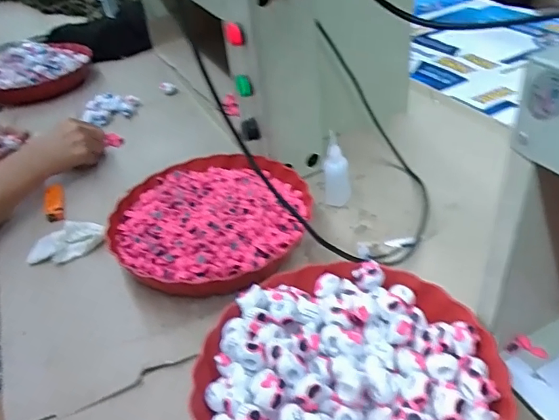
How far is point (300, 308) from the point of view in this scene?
0.446 m

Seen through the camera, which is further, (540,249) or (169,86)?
(169,86)

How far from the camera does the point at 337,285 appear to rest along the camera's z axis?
19.55 inches

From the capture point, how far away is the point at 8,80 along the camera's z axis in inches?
44.09

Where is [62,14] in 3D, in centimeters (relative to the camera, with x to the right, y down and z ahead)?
(-71.2, -64.1, 164.6)

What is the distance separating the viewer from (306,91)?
25.95 inches

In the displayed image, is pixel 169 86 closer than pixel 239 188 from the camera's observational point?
No

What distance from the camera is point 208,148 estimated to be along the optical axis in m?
0.927

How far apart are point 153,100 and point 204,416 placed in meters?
0.737

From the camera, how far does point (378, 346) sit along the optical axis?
429 millimetres

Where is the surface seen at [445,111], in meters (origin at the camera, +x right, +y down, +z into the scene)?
(0.284, -0.167, 0.857)

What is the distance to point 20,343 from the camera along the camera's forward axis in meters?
0.527

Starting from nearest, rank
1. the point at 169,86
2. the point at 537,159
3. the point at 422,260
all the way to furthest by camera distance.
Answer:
the point at 537,159 → the point at 422,260 → the point at 169,86

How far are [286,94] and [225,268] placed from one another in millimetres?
249

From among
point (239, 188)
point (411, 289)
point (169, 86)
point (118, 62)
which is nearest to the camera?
point (411, 289)

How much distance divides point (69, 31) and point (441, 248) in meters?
1.141

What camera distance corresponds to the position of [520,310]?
427 mm

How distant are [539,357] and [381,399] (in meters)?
0.165

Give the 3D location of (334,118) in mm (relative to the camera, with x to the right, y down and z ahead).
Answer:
(78, -130, 715)

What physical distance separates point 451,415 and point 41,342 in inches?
16.42

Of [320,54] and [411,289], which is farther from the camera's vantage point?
[320,54]

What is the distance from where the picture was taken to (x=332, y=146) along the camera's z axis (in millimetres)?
638

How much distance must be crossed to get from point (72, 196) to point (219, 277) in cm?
36.7
